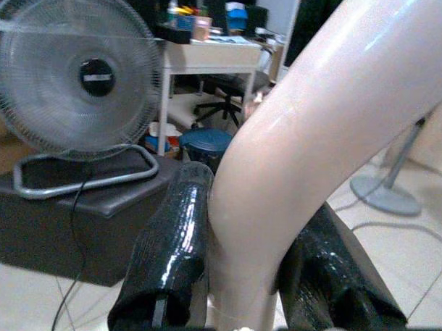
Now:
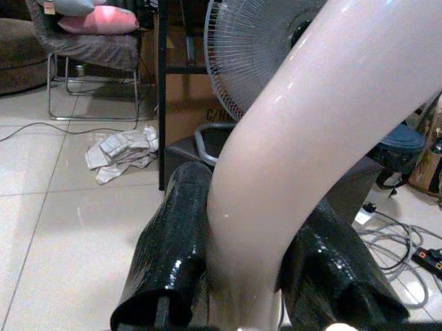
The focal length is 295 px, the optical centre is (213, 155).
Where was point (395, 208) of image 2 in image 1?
hidden
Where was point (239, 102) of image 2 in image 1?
[43, 135]
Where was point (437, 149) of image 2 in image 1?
hidden
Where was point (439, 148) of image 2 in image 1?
hidden
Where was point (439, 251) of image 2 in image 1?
hidden
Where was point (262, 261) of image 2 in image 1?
on the gripper
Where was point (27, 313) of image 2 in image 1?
out of view
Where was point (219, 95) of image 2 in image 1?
[18, 131]
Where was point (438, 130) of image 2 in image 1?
hidden
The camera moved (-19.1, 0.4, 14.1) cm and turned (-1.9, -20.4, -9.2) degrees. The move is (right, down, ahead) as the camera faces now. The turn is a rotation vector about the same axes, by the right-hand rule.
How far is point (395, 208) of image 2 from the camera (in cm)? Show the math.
Match in image 1: hidden, so can't triangulate
Depth by eye ≈ 113.4 cm
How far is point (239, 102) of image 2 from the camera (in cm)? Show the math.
Match in image 1: (43, 135)
Lens distortion: small
With the camera's turn undone = (43, 135) rotated by (1.9, 20.4, 9.2) degrees = (168, 112)
Disparity in x = 168 − 239 = -71 px
Pixels from centre = 168 − 213 = -45 px
Depth = (focal length × move right − pixels from centre × move ahead) ÷ disparity = (295 × (-19.1) − (-45) × 14.1) ÷ (-71) = (-5634.5 − (-634.5)) ÷ (-71) = -5000 ÷ (-71) = 70.4 cm
